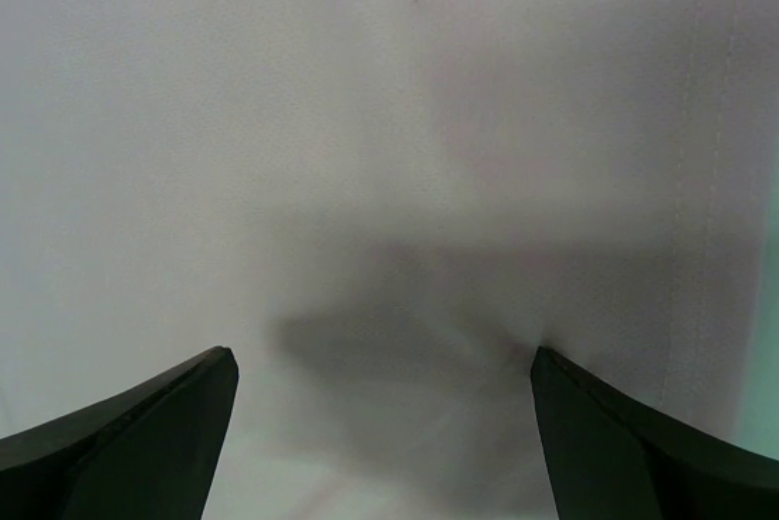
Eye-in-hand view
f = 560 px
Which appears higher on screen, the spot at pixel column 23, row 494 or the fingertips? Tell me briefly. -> The fingertips are higher in the photo.
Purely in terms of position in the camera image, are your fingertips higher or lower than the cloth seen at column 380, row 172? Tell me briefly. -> In the camera image, the fingertips appear lower than the cloth seen at column 380, row 172.
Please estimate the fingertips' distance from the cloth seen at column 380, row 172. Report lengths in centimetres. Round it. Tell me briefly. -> Looks like 5 centimetres.
